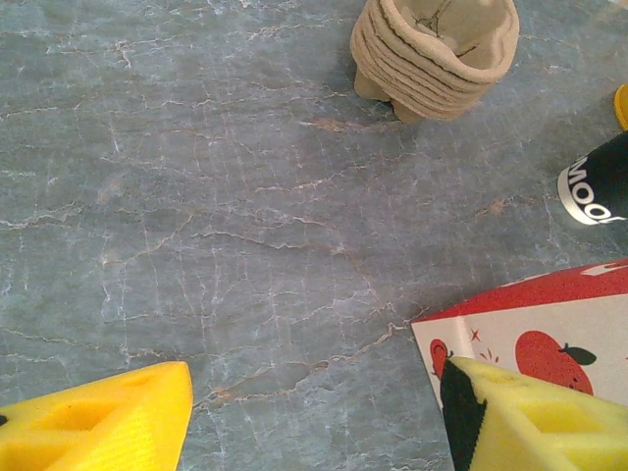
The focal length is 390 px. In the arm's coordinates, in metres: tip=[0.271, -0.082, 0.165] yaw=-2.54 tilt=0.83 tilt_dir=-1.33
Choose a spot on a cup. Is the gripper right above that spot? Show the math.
Cup: pixel (594, 183)
Where the gripper would land: (226, 369)
Offset right in the picture ≈ 0.301 m
Offset up in the picture ≈ 0.147 m
Picture right, in the arm's axes = (cos(yaw), sin(yaw)) = (cos(-2.54), sin(-2.54)) = (-0.824, -0.566)
Picture up, in the arm's axes = (-sin(yaw), cos(yaw)) = (0.566, -0.824)
Move = offset right × picture right + offset up × picture up = 0.301 × (-0.824, -0.566) + 0.147 × (0.566, -0.824) = (-0.165, -0.291) m
Target = tip + move = (0.271, -0.082) + (-0.165, -0.291) = (0.106, -0.373) m
Length of the move = √((-0.165)² + (-0.291)²) = 0.335 m
Lined up (within 0.02 m)? 0.335 ≥ 0.02, so no
